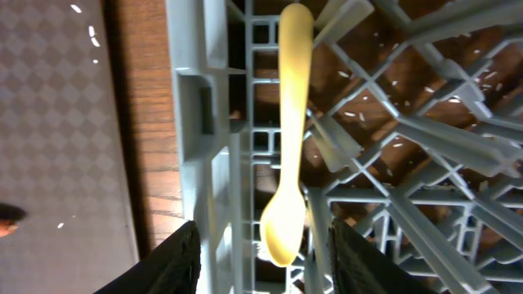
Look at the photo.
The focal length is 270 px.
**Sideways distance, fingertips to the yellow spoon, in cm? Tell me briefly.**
It comes to 1.4 cm to the right.

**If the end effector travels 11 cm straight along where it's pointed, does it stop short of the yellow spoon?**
no

